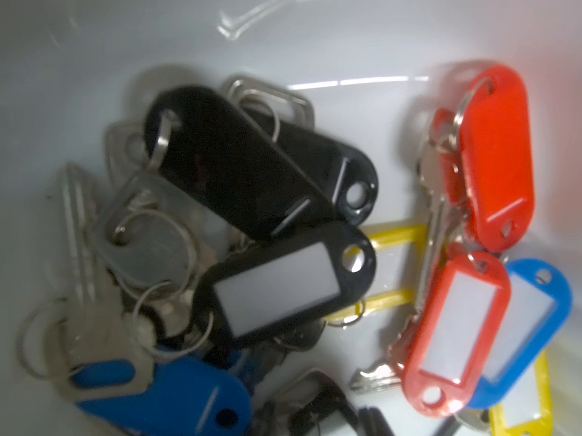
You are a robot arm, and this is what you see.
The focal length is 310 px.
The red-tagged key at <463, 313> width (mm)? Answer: about 22 mm
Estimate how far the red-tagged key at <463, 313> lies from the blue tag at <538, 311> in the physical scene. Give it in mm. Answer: about 24 mm
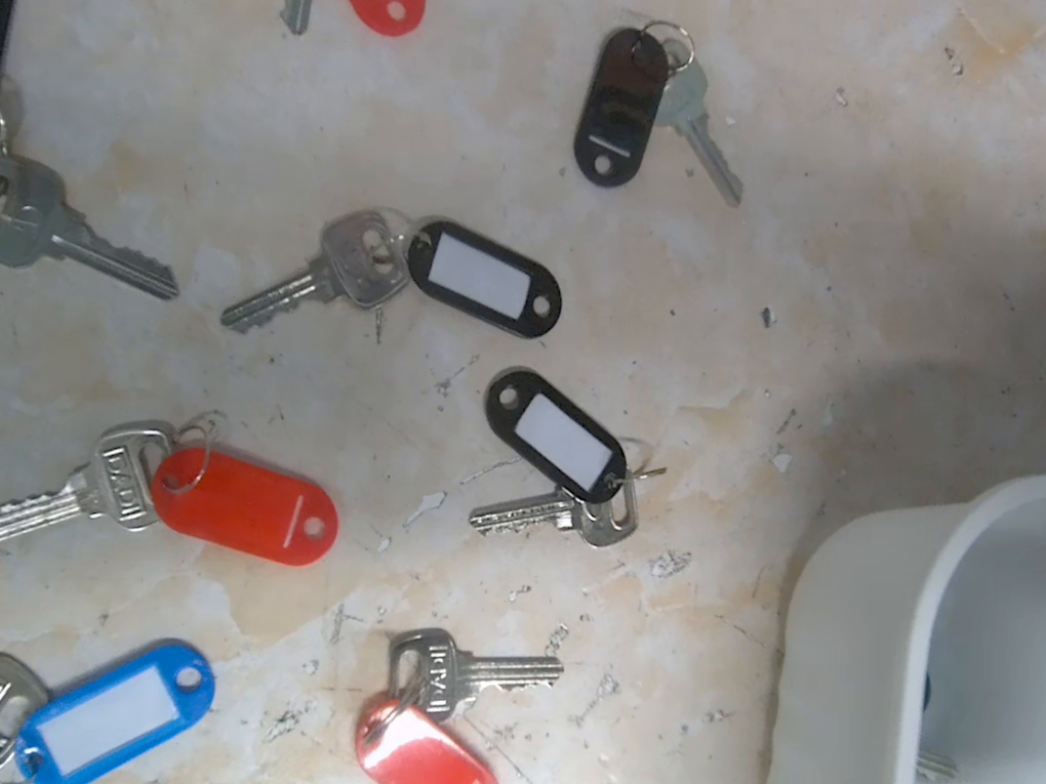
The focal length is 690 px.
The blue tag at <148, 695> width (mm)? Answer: about 22 mm
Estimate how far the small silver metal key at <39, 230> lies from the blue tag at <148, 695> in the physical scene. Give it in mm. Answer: about 116 mm
